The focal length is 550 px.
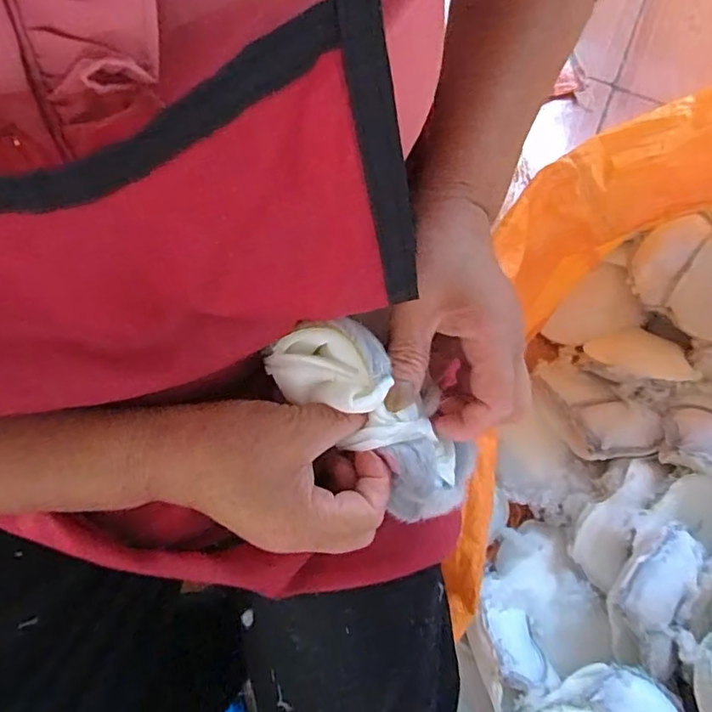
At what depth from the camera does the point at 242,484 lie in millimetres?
258

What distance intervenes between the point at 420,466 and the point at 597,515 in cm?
45.0

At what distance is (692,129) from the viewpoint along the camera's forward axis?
1.682 feet

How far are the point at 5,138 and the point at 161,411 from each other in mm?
146

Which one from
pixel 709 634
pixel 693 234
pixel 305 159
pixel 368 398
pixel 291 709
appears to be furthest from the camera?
pixel 693 234

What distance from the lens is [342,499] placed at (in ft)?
0.908

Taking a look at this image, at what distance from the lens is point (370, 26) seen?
144mm

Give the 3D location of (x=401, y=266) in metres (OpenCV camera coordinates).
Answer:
(0.017, -0.034, 0.210)

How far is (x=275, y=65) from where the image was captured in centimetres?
14.1

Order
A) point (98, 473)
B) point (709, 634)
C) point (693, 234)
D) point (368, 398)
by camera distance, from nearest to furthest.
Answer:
point (98, 473), point (368, 398), point (709, 634), point (693, 234)

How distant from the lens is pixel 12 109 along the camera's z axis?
141mm

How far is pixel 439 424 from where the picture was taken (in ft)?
0.993

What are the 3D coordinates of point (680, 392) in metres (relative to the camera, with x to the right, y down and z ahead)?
(0.397, 0.044, 0.672)

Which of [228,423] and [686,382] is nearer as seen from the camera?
[228,423]

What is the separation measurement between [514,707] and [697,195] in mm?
525

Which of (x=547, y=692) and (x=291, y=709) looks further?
(x=547, y=692)

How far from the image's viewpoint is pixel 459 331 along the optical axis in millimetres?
288

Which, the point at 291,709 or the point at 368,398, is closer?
the point at 368,398

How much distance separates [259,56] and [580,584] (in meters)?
0.676

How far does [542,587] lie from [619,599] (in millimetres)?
104

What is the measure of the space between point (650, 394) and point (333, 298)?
582 mm

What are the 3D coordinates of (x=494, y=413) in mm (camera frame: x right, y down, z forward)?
(72, 30, 287)

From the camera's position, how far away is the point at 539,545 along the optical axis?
680 mm
